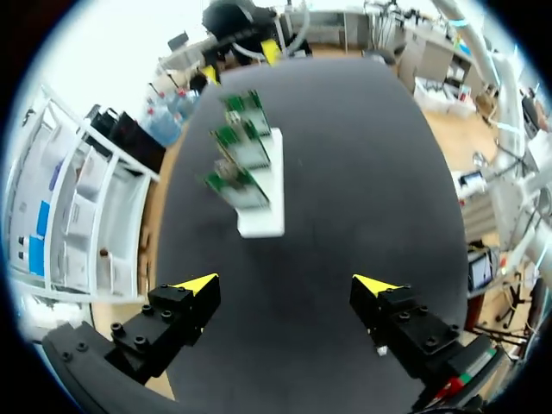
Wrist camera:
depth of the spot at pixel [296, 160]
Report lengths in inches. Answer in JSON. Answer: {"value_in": 13.6}
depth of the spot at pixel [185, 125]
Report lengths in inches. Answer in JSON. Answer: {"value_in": 63.3}
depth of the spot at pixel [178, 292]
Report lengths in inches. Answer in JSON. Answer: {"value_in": 2.7}
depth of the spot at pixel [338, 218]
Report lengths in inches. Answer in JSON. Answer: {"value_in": 11.6}
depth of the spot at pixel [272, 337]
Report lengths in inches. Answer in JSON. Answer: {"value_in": 9.8}
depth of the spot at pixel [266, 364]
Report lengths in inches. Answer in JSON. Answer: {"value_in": 9.1}
